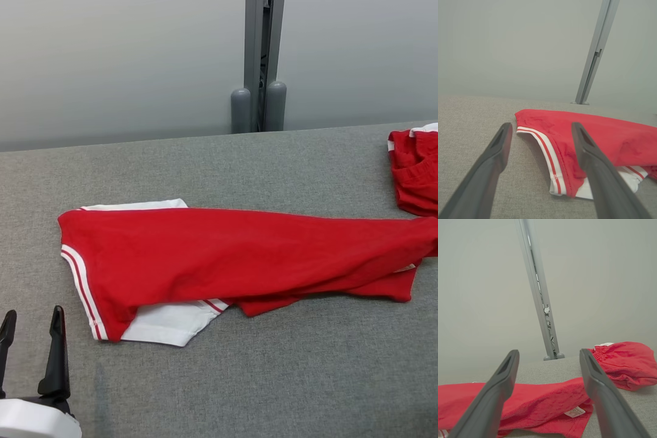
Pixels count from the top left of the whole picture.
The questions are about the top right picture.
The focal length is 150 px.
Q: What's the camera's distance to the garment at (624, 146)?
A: Approx. 8.3 inches.
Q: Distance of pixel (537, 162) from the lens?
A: Approx. 9.2 inches.
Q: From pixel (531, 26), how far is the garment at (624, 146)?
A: Approx. 21.7 inches.
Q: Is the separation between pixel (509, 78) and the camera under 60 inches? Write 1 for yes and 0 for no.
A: 1
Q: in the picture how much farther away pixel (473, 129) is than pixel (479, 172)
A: Approx. 8.3 inches.
